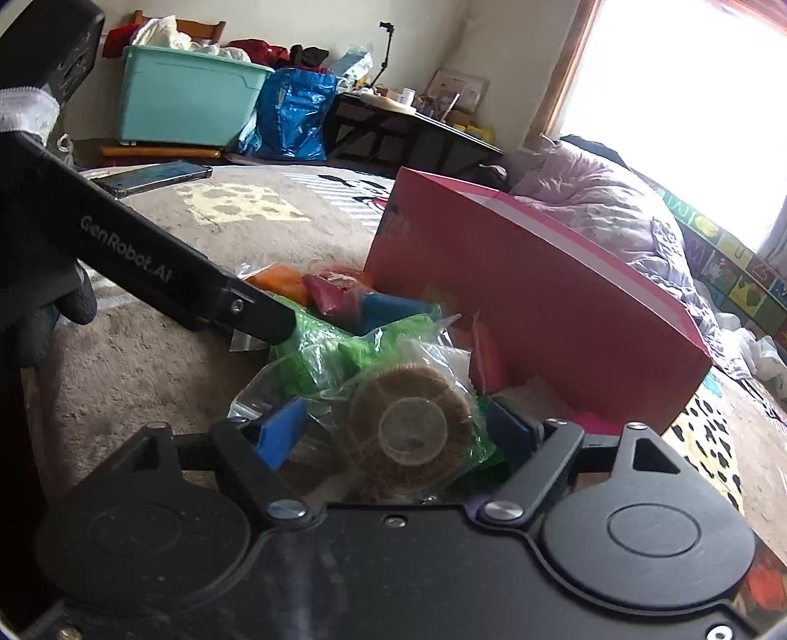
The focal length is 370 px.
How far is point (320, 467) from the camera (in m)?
0.159
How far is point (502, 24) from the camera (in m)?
1.605
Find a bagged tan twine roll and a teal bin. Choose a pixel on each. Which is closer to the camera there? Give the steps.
Bagged tan twine roll: pixel (408, 424), depth ≈ 14.1 cm
Teal bin: pixel (187, 104), depth ≈ 82.2 cm
Compare the depths: 14.1 < 82.2
Closer: bagged tan twine roll
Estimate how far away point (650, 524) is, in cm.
4.4
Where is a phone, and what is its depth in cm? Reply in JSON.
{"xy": [153, 175], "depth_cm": 36.1}
